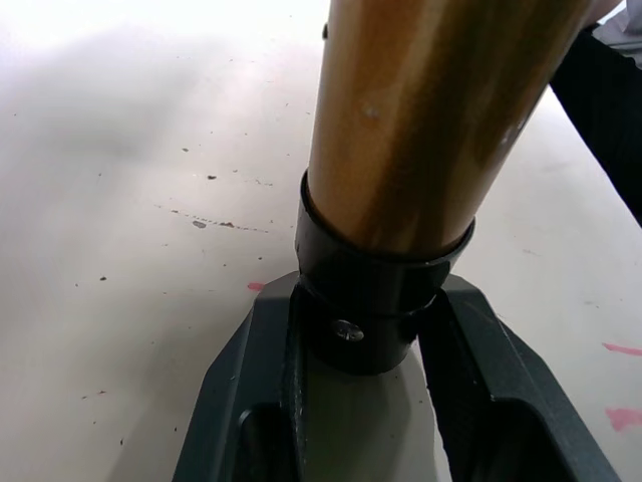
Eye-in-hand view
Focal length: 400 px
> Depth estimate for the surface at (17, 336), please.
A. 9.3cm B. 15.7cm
A.
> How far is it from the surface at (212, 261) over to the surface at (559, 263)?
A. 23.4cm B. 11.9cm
B.
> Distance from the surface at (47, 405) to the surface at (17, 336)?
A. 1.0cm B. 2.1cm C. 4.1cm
B.
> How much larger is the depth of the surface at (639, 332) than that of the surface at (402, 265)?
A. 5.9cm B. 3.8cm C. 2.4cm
A.
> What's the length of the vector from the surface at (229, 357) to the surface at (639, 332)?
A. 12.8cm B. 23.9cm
A.
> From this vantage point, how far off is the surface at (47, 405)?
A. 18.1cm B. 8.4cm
B.
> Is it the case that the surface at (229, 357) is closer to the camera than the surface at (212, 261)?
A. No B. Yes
B.
